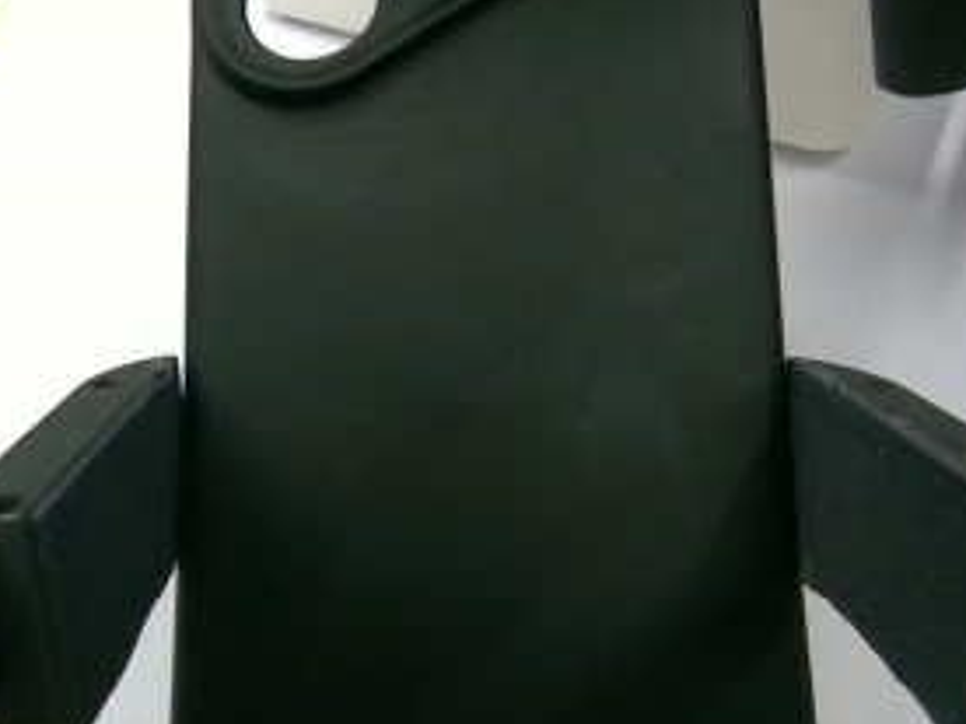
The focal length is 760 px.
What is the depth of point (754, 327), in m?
0.087
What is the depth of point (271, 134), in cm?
9.0
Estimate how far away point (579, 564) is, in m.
0.085
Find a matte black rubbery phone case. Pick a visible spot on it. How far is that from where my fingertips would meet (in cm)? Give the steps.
Where the fingertips would meet: pixel (481, 397), depth ≈ 11.4 cm
Matte black rubbery phone case: pixel (491, 554), depth ≈ 8.6 cm
Ahead = object depth - fingertip depth = 8.6 - 11.4 = -2.8 cm
Right of the fingertips ≈ -0.1 cm
Down from the fingertips ≈ 1.6 cm
Total distance = √(ahead² + right² + down²) = √((-2.8)² + (-0.1)² + 1.6²) = 3.2 cm
